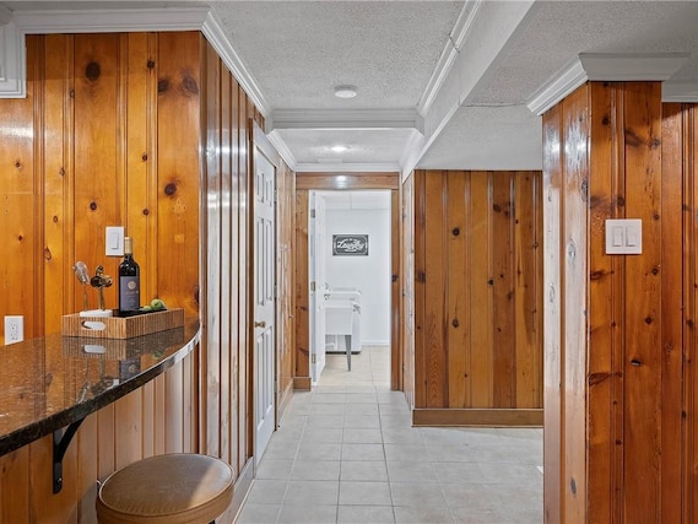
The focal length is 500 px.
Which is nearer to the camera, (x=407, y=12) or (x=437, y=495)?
(x=407, y=12)

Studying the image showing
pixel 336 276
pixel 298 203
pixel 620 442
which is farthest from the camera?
pixel 336 276

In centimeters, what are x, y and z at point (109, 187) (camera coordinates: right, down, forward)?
(-98, -31, 203)

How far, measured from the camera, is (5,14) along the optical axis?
196cm

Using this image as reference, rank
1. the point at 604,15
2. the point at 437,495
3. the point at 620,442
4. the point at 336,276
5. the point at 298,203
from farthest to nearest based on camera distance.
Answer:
the point at 336,276, the point at 298,203, the point at 437,495, the point at 620,442, the point at 604,15

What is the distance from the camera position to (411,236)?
4320 mm

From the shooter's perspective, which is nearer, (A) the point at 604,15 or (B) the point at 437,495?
(A) the point at 604,15

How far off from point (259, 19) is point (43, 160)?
106cm

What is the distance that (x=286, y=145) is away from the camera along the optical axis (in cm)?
408

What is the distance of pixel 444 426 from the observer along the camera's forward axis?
4.07m

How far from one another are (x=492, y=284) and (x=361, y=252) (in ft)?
13.9

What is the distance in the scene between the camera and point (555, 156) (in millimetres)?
2118

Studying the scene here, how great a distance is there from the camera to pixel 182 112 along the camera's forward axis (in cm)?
200

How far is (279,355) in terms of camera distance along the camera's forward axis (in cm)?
413

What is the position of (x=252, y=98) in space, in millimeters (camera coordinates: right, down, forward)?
(-567, -952, 2918)

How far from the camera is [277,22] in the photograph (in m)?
2.07

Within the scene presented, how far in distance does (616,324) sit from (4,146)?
2.51 metres

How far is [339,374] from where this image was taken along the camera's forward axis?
5.97 metres

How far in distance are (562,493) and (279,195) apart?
290 cm

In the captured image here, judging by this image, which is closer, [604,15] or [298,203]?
[604,15]

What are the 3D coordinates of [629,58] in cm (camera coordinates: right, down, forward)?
(96, -70, 172)

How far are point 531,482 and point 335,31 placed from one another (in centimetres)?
274

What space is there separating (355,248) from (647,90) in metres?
6.48
